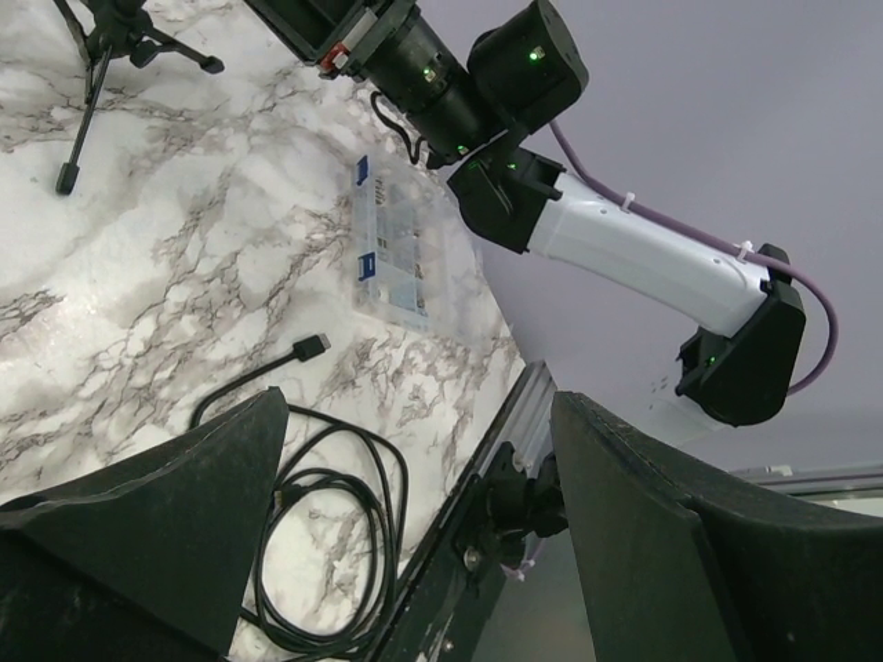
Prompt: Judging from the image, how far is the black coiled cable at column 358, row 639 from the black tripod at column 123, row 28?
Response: 51.4 cm

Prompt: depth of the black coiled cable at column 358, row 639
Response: 47.6 cm

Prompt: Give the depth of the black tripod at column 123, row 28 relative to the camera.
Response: 37.0 cm

